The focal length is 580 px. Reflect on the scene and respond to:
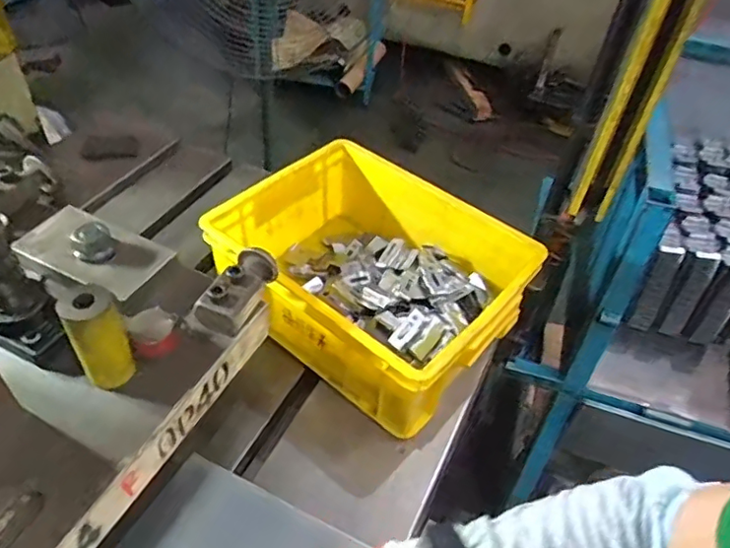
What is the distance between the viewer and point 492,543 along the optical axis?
1.303ft

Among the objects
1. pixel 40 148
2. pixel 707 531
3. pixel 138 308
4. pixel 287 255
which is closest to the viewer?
pixel 707 531

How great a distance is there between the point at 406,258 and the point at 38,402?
446 millimetres

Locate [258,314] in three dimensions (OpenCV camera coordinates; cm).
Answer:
(-11.0, 4.2, 60.0)

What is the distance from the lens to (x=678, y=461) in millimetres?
1067

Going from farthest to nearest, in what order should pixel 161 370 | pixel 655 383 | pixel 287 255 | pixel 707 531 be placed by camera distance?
pixel 655 383 > pixel 287 255 > pixel 161 370 > pixel 707 531

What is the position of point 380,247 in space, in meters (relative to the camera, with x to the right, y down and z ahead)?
(0.021, -0.035, 0.788)

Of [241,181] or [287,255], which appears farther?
[241,181]

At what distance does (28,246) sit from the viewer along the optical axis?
1.997 ft

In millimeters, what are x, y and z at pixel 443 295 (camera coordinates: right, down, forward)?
(96, 26, 712)

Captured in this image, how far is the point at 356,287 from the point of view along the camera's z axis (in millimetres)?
754

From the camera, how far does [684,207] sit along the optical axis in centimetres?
120.0

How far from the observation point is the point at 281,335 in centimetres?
72.2

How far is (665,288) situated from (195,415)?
0.906 m

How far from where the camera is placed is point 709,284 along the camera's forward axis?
3.485ft

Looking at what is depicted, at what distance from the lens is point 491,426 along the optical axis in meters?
1.685

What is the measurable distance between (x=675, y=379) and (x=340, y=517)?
0.776m

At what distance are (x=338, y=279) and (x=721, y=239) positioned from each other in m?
0.801

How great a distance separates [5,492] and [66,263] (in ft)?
0.755

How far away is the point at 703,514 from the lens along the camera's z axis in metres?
0.351

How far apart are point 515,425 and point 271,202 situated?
1.212 meters

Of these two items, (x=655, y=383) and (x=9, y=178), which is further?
(x=655, y=383)

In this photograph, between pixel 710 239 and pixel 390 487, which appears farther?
pixel 710 239
